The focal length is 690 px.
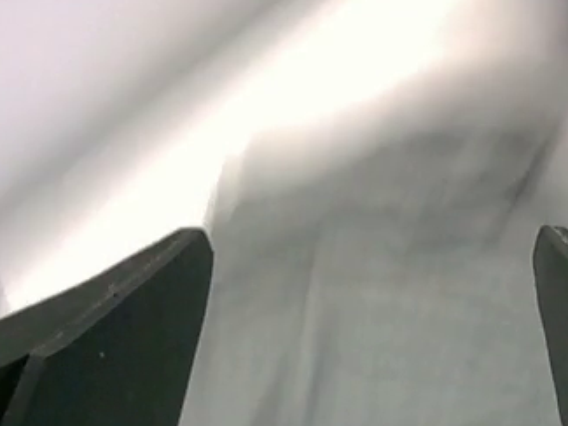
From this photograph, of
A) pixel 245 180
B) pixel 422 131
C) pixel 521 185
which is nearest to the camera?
pixel 521 185

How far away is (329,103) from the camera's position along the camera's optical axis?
611 mm

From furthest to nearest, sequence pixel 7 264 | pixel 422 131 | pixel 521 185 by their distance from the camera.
pixel 7 264, pixel 422 131, pixel 521 185

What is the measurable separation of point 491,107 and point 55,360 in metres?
0.500

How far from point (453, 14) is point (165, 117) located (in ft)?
0.977

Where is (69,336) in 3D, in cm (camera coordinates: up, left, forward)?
(-1.6, 2.7, 9.5)

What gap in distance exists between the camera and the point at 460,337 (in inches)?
19.43

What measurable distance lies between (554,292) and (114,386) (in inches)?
3.13

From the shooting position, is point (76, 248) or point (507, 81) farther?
point (76, 248)

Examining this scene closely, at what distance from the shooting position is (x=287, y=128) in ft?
2.049

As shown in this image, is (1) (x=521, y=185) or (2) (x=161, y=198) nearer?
(1) (x=521, y=185)

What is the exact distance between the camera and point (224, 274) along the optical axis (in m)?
0.581

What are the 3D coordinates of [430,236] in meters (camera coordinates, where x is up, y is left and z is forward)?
(-0.017, -0.107, 0.489)

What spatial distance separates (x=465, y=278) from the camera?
49.5 cm

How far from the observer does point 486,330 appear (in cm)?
48.6

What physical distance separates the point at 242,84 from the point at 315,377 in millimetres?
289

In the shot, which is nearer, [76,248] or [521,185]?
[521,185]

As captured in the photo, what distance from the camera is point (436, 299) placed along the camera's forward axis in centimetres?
50.7

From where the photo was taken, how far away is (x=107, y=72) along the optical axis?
2.051ft

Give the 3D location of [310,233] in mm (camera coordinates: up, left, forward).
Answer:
(-14, -22, 529)

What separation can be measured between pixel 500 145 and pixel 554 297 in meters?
0.381

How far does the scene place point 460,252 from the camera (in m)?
0.491

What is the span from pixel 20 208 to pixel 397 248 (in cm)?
39.0
